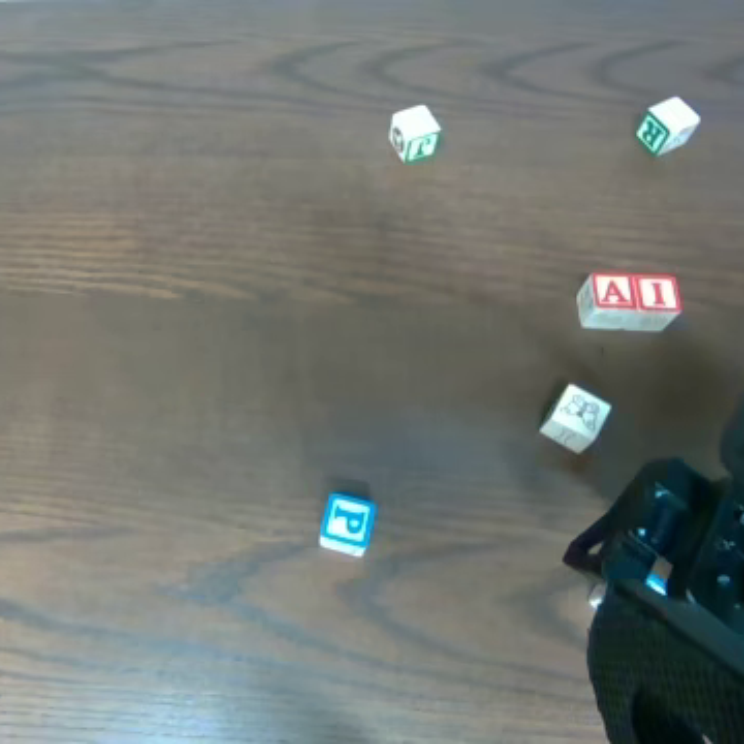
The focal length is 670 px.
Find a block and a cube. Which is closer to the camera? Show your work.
Block: pixel (581, 412), depth ≈ 44.3 cm
Cube: pixel (672, 120), depth ≈ 54.0 cm
Compare the depths: 44.3 < 54.0
Closer: block
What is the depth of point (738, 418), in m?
0.22
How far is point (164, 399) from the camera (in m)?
0.49
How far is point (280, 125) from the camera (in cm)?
59.7
